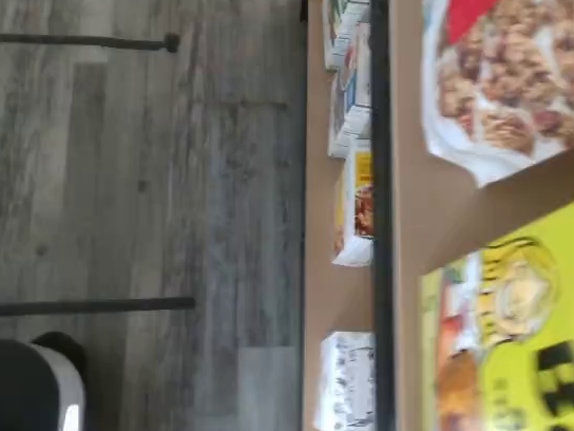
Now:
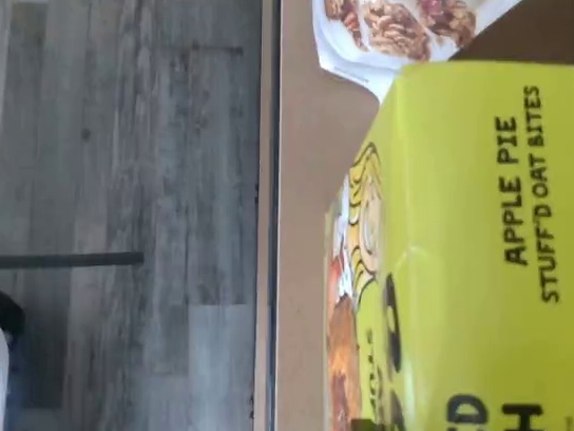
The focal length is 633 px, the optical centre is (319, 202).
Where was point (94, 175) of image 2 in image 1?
[150, 224]
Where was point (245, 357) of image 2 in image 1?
[291, 399]
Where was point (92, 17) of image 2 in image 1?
[148, 77]
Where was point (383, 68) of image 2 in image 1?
[487, 155]
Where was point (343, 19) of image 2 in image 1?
[457, 118]
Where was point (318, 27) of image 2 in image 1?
[430, 122]
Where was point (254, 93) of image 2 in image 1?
[298, 146]
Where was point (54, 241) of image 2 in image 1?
[112, 286]
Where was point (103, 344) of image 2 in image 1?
[158, 385]
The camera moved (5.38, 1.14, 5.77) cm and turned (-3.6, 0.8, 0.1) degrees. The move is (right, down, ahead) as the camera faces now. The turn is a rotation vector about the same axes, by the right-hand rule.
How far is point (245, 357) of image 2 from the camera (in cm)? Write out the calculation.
In image 1: (291, 399)
Lens distortion: small
With the camera's turn undone = (291, 399) rotated by (3.6, -0.8, -0.1) degrees = (283, 356)
Disparity in x = 283 − 245 = 38 px
Pixels from centre = 283 − 319 = -36 px
Depth = (focal length × move right − pixels from centre × move ahead) / disparity = (633 × 5.38 − (-36) × 5.77) / 38 = (3405.54 − (-207.72)) / 38 = 3613.26 / 38 = 95.1 cm
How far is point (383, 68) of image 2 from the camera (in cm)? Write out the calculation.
In image 1: (487, 155)
Lens distortion: small
With the camera's turn undone = (487, 155) rotated by (3.6, -0.8, -0.1) degrees = (479, 115)
Disparity in x = 479 − 383 = 96 px
Pixels from centre = 479 − 319 = 160 px
Depth = (focal length × move right − pixels from centre × move ahead) / disparity = (633 × 5.38 − 160 × 5.77) / 96 = (3405.54 − 923.2) / 96 = 2482.34 / 96 = 25.9 cm
